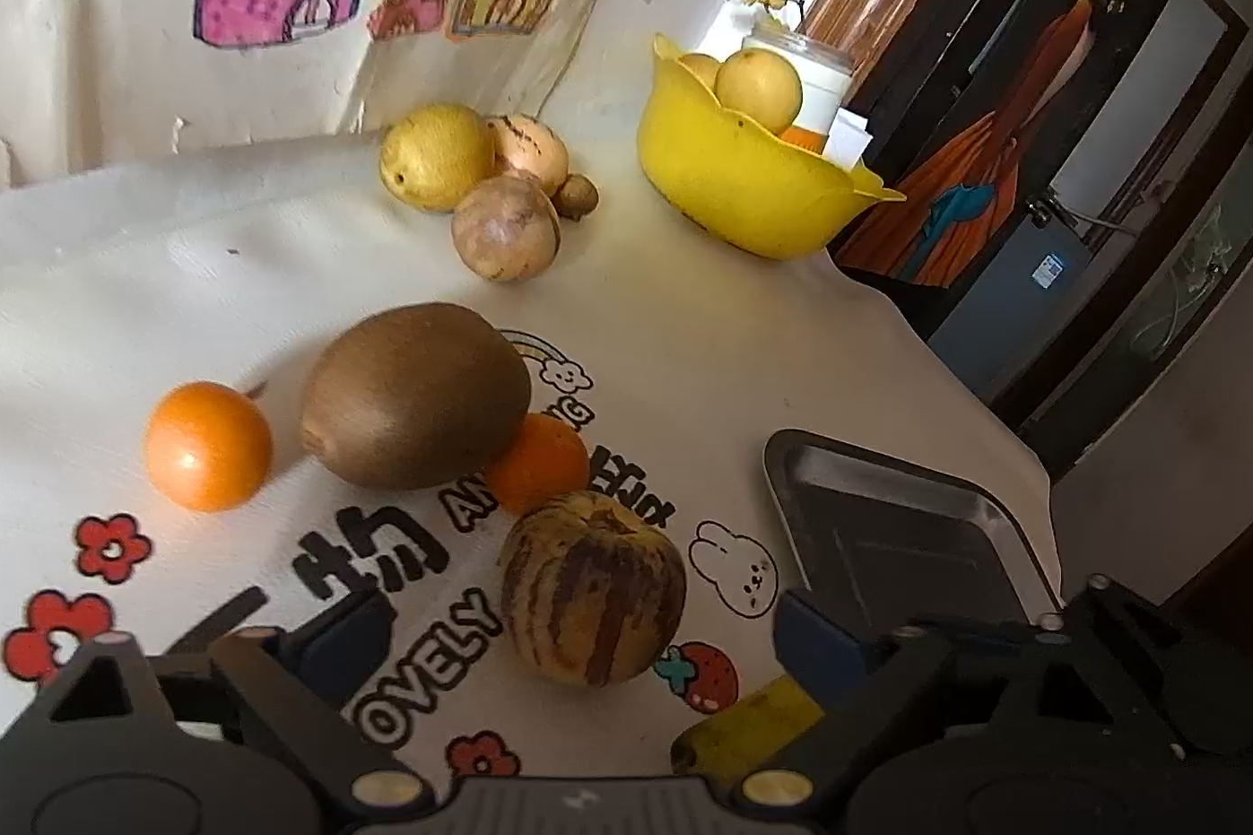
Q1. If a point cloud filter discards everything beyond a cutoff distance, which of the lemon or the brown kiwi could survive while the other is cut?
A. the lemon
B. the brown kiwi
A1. B

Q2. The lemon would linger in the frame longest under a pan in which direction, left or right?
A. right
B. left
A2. B

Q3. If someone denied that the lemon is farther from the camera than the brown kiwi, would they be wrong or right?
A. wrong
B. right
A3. A

